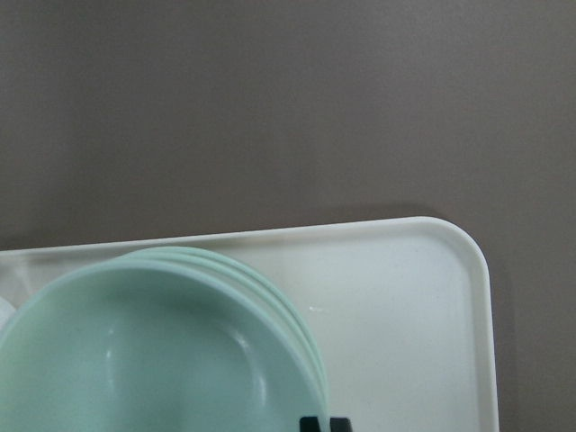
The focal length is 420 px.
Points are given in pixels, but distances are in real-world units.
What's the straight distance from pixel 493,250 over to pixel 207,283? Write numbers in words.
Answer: fifteen centimetres
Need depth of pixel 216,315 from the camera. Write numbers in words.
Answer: twenty-one centimetres
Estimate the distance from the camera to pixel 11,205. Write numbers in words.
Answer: twenty-five centimetres
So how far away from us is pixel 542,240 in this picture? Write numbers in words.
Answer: twenty-two centimetres
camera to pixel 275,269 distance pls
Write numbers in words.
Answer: twenty-four centimetres
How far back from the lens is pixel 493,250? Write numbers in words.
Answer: twenty-three centimetres
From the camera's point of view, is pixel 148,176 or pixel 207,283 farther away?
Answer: pixel 148,176
